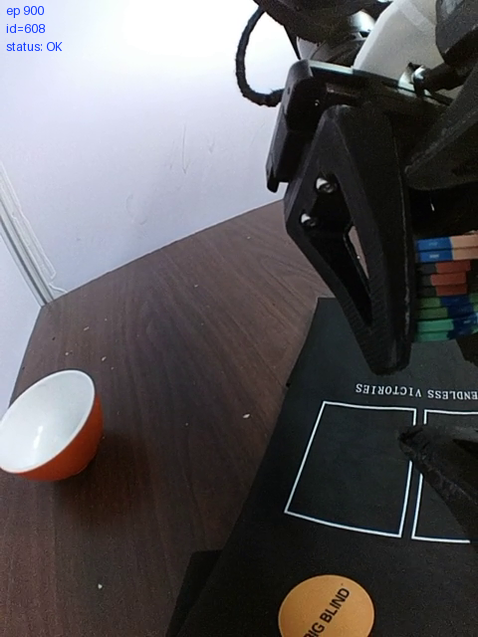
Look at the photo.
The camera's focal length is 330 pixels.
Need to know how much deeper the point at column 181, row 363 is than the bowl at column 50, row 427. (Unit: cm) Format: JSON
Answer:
{"answer_cm": 7.0}
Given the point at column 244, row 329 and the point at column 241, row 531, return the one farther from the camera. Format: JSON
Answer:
{"answer": "point at column 244, row 329"}
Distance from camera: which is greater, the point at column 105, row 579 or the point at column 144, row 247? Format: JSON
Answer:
{"answer": "point at column 144, row 247"}
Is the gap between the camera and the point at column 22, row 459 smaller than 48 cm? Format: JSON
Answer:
{"answer": true}
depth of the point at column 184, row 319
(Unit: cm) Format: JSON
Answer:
{"answer_cm": 41.8}
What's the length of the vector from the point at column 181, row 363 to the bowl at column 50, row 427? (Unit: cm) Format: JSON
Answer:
{"answer_cm": 15.3}
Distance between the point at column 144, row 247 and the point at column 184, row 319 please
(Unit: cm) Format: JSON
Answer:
{"answer_cm": 36.9}
